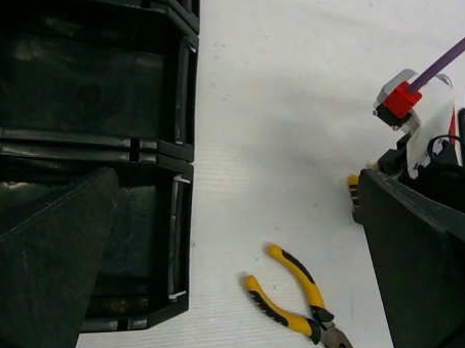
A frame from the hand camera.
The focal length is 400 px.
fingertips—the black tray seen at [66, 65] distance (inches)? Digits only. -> 10.5
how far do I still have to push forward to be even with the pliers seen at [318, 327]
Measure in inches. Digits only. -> 0.5
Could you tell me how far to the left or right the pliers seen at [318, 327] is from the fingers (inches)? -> right by 2.7
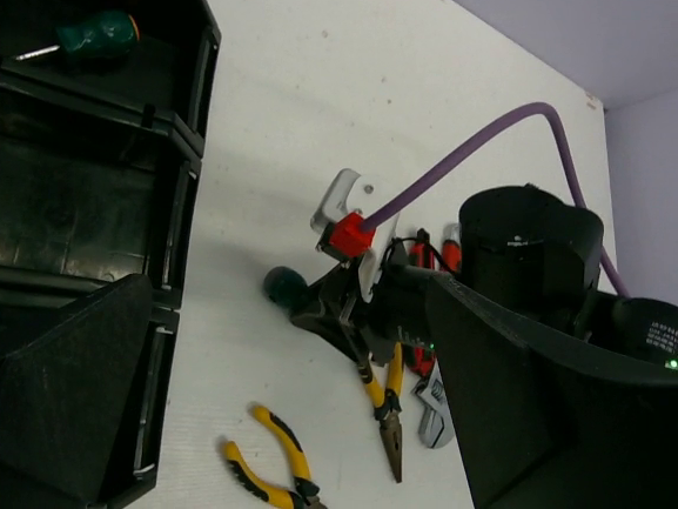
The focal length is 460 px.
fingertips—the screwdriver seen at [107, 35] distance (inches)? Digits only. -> 11.4
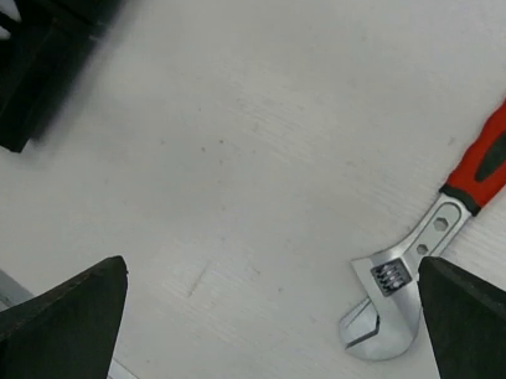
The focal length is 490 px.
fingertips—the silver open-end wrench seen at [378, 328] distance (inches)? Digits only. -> 7.5
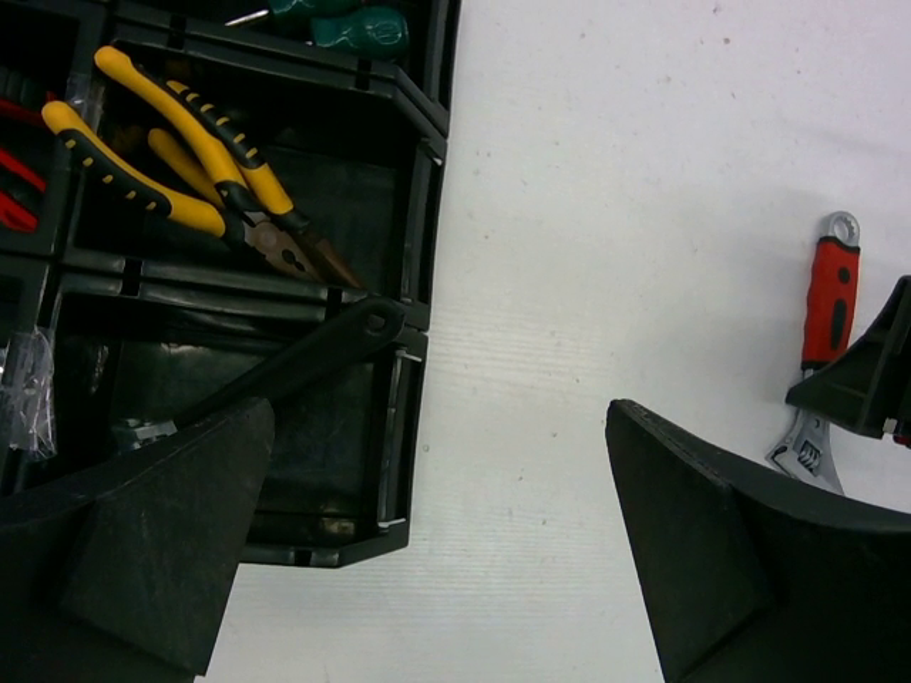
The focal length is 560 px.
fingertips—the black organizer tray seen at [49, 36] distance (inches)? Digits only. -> 10.5
